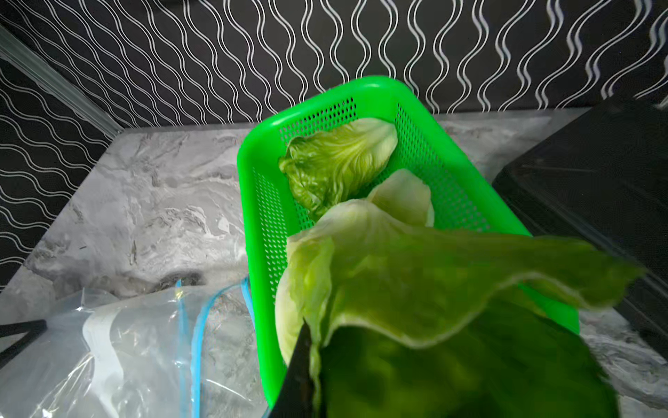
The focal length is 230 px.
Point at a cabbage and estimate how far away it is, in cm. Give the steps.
Pixel: (330, 163)
Opposite edges: (290, 188), (388, 122)
Size in the image = sqrt((388 - 290)**2 + (188 - 122)**2) = 118 px
Actual size ~ 17.1 cm
Depth = focal length * actual size / size in the image = 230 * 17.1 / 118 = 33.3 cm
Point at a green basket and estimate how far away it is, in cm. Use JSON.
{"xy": [469, 206], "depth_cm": 24.7}
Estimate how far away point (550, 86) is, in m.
0.372
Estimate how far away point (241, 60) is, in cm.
44.3
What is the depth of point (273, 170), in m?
0.404
